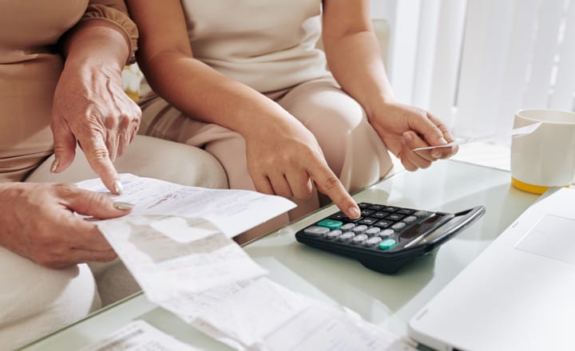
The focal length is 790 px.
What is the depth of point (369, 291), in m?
0.747
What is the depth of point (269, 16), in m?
1.166
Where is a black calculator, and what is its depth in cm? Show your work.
Position in the image: (386, 233)
Edges: (299, 241), (484, 212)
Apparent size = √((484 - 299)² + (241 - 212)²) = 187 px
Physical size ≈ 19.0 cm
Distance from the camera = focal length × physical size / apparent size = 790 × 19.0 / 187 = 80.3 cm
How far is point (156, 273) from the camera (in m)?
0.634
